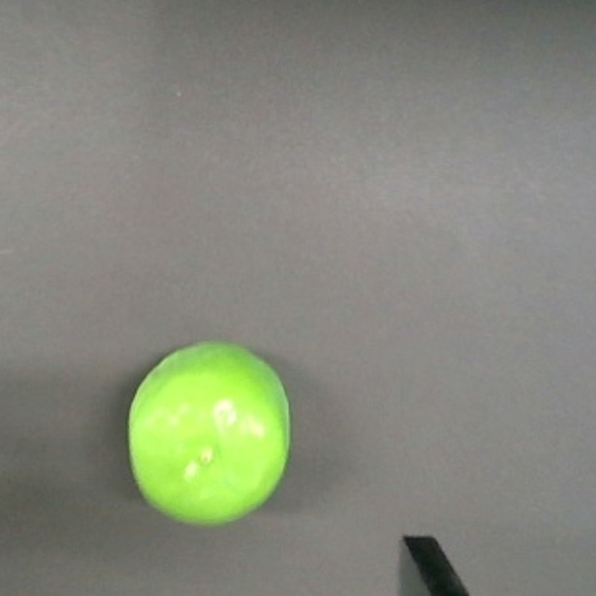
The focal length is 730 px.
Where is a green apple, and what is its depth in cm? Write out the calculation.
Location: (210, 407)
Endpoints: (209, 342), (209, 523)
Apparent size = 523 - 342 = 181 px
Real size ≈ 8.0 cm
Distance from the camera = focal length * real size / apparent size = 730 * 8.0 / 181 = 32.3 cm
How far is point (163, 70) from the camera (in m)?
0.350
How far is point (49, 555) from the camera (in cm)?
37.5
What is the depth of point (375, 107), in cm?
35.0
